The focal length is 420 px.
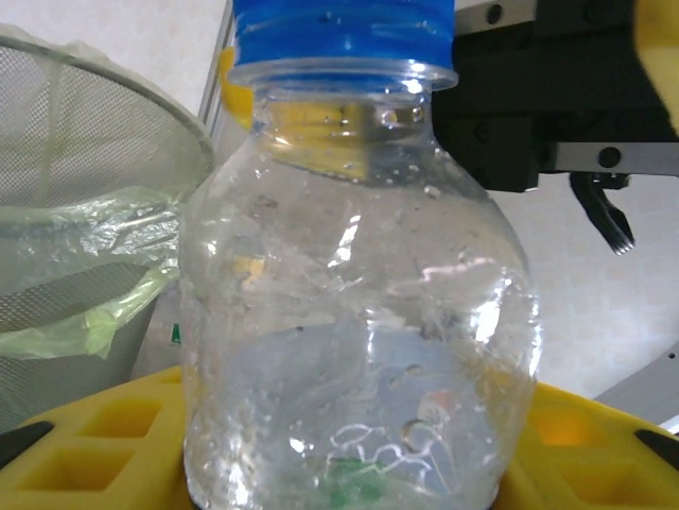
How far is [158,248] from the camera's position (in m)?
0.250

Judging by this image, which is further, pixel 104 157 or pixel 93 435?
pixel 104 157

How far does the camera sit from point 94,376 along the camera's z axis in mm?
347

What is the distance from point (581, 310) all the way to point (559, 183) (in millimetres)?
215

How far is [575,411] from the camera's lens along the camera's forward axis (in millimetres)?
69

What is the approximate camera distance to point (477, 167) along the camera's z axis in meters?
0.140

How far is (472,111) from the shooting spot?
0.138 m

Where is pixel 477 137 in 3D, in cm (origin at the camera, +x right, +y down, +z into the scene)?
(4.7, -3.9, 13.9)

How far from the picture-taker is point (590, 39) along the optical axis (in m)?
0.110

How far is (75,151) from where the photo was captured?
40.5 cm

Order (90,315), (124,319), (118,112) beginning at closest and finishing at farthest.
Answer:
(90,315) < (124,319) < (118,112)

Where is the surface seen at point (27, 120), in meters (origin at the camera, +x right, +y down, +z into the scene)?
(-0.290, -0.123, 0.383)

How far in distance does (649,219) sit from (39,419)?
71.7cm

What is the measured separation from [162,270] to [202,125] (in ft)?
0.533

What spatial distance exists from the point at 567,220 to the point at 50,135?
679 millimetres

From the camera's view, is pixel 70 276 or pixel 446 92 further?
pixel 70 276

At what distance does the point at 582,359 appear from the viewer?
2.305ft

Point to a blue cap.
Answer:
[340, 33]
